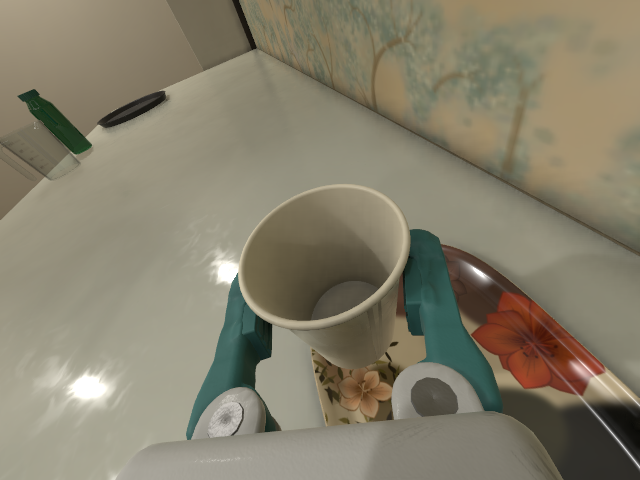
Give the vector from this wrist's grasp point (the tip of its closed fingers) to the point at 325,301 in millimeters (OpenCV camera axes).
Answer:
(-2, 26, 41)

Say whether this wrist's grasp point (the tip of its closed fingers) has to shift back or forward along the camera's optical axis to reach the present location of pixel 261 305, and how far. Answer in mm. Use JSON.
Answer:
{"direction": "back", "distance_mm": 26}

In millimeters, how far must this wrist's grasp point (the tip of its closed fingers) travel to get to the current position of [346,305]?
45

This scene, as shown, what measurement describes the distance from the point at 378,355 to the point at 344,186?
86mm

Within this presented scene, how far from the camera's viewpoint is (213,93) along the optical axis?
1033 millimetres

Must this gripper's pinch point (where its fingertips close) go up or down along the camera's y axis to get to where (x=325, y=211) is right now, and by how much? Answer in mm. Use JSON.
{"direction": "up", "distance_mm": 28}

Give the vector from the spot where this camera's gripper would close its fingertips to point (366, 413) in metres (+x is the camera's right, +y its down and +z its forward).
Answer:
(0.025, 0.100, 0.047)

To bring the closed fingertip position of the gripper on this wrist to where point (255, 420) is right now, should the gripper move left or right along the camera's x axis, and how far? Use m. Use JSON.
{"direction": "left", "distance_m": 0.022}

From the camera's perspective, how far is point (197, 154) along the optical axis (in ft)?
1.988

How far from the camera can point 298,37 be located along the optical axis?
725mm

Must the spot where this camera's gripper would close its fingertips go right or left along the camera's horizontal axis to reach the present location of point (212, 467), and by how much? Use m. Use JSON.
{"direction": "left", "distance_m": 0.024}

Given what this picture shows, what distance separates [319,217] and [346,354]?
0.068 metres

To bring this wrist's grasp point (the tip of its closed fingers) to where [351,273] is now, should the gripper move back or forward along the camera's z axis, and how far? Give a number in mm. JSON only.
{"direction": "forward", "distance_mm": 41}

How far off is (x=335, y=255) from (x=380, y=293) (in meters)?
0.076

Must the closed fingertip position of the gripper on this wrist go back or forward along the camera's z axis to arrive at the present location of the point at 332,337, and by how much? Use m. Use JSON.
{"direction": "back", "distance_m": 0.028}

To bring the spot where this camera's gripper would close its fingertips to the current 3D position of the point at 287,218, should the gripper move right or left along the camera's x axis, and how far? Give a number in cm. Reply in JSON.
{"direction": "left", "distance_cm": 2.2}

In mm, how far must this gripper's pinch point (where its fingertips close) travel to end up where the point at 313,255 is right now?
29

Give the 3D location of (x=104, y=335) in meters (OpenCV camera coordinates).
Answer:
(-0.243, 0.108, 0.291)

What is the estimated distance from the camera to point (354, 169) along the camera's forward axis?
37.3 cm

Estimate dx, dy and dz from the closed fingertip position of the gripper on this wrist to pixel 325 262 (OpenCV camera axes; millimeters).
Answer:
(-3, 0, 34)
